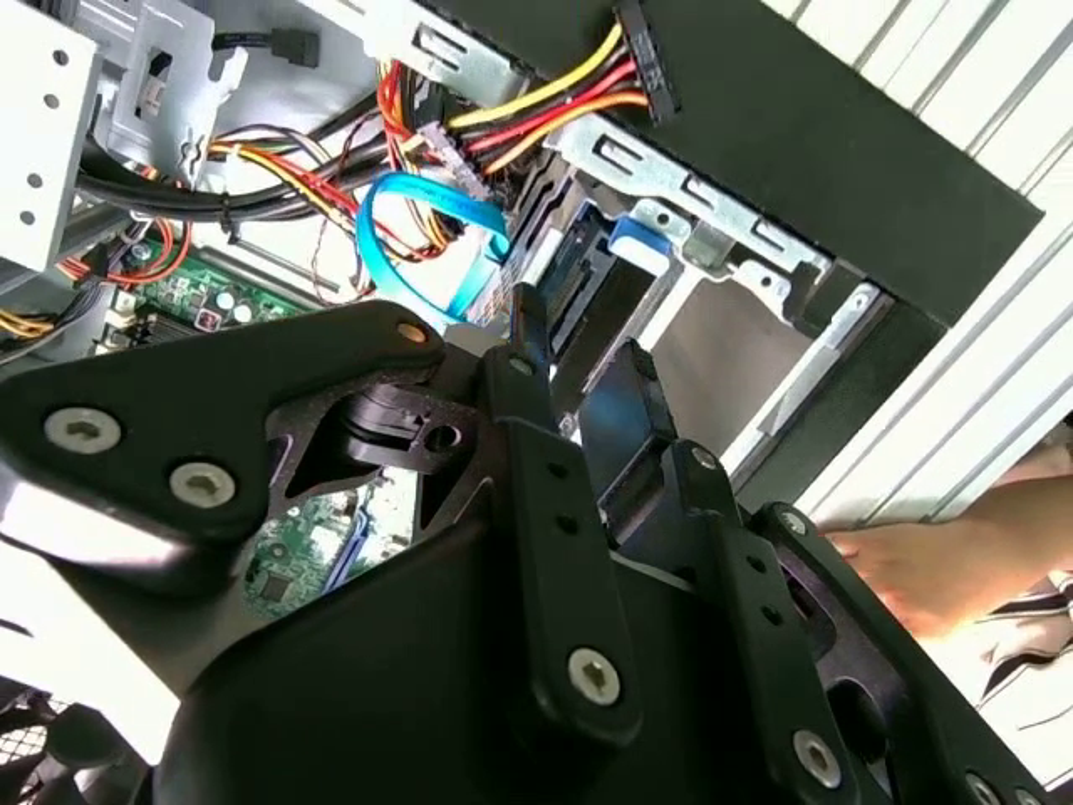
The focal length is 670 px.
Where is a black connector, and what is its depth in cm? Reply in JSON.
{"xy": [295, 46], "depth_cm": 28.3}
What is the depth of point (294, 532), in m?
0.396
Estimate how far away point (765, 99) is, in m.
0.149
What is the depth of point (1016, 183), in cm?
34.0
